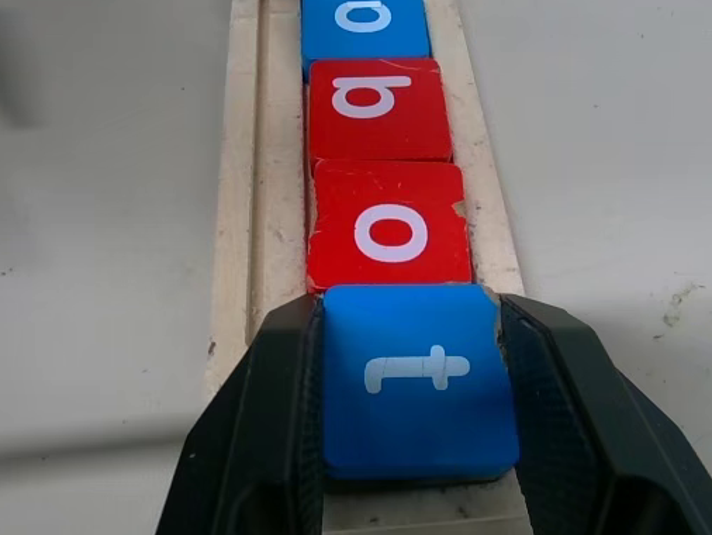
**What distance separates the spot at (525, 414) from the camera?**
Maybe 80 millimeters.

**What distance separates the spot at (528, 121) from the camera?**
Maybe 134 millimeters.

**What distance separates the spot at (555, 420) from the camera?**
Maybe 70 millimeters.

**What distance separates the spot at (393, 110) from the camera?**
Maybe 123 millimeters.

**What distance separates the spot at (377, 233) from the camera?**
Maybe 108 millimeters.

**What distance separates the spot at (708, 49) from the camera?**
Maybe 148 millimeters.

